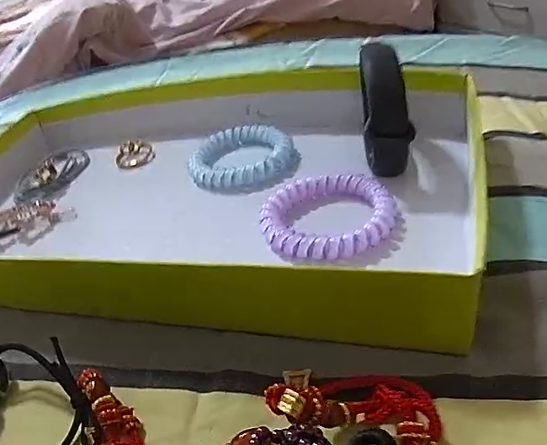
Query: From this vantage point, how far off is the lime-green tray at (208,295)? I need it in centimeters.
Result: 16.2 centimetres.
Query: From this vantage point, how far off is the black wristband at (381,108)? I need it in centimeters.
Result: 20.6 centimetres.
Query: From this vantage point, how far off is the spot at (485,343)? I need it in centimeters.
Result: 15.0 centimetres.
Query: From this vantage point, how far off is the spot at (271,426)? I need it in centimeters.
Result: 14.3 centimetres.
Query: From this vantage point, how far off is the spot at (103,279)? I need it in centimeters.
Result: 17.1 centimetres.
Query: From this vantage point, how far off is the spot at (492,210)? I need it in centimeters.
Result: 20.3 centimetres.
Query: How far apart are the spot at (271,426) and the lime-green tray at (208,295) in real space, point to point? I need it in centimeters.
Result: Around 4.6 centimetres.
Query: Please compare the spot at (405,316) and the spot at (296,109) and say which is nearer to the camera.
Result: The spot at (405,316) is nearer the lens.
